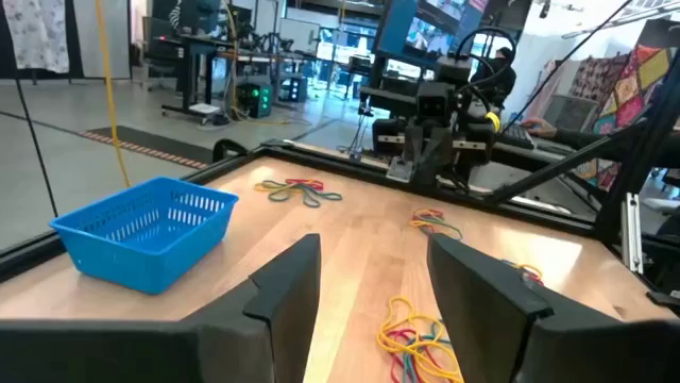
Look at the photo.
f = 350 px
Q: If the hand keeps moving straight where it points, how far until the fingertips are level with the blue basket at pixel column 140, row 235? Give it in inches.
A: Still 10.3 in.
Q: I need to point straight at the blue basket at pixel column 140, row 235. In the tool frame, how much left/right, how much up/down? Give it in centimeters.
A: Go 24.6 cm to the left and 12.5 cm down.
